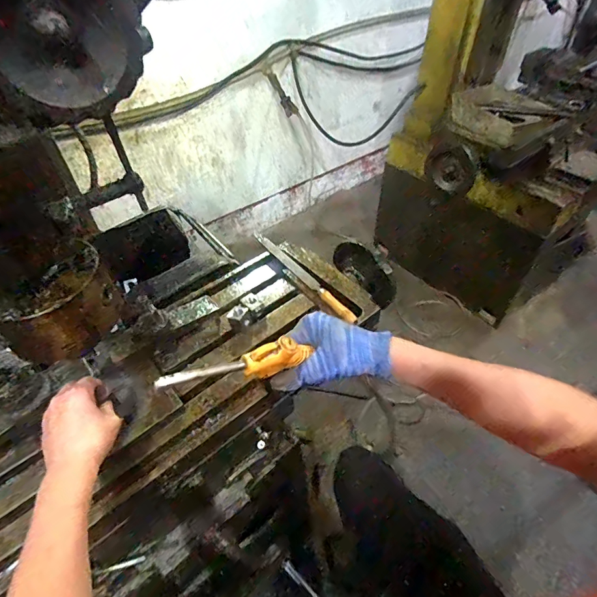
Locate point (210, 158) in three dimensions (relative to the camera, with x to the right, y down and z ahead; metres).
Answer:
(-0.398, -0.633, 1.754)

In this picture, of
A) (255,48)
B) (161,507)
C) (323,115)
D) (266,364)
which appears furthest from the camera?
(323,115)

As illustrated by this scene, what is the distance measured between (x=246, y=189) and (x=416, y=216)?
2.787 feet

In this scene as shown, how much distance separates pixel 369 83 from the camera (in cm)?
209.7

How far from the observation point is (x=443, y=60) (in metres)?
1.41

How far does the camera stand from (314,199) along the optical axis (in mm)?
2313

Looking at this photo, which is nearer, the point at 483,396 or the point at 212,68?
the point at 483,396

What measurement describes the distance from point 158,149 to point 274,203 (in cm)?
73.6

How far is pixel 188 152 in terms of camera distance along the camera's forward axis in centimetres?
166.4

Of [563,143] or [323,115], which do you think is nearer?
[563,143]

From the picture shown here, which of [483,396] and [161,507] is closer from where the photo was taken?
[483,396]

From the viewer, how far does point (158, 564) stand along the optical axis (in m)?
0.54

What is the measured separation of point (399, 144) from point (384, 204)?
27.5 cm

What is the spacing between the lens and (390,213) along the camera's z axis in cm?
188.2

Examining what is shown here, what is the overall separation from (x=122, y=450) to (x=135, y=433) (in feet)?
0.07

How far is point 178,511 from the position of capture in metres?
0.57

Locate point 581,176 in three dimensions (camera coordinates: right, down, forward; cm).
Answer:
(95.0, -41.1, 130.9)

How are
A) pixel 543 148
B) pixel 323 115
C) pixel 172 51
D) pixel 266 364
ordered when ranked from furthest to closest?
1. pixel 323 115
2. pixel 172 51
3. pixel 543 148
4. pixel 266 364

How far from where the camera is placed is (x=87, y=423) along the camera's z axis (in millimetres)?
393

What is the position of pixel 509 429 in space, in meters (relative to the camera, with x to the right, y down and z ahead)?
(0.200, 0.124, 0.369)

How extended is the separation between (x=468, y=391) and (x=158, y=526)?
18.46 inches

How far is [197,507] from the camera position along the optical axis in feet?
1.93

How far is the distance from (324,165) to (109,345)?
1.92 metres
